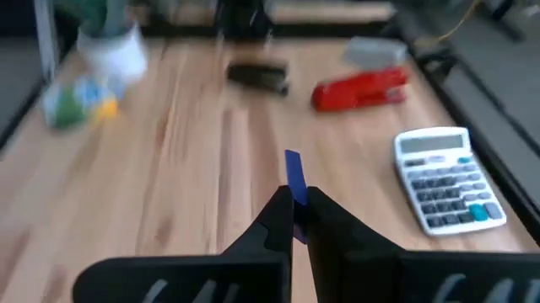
Q: Check the length of the red stapler.
(1) 300 millimeters
(2) 166 millimeters
A: 2
Q: open gripper how much for the red stapler?
(1) 184 millimeters
(2) 123 millimeters
(3) 55 millimeters
(4) 82 millimeters
A: 3
Q: What is the distance between the camera and the calculator?
(1) 3012 millimeters
(2) 730 millimeters
(3) 1483 millimeters
(4) 360 millimeters
A: 4
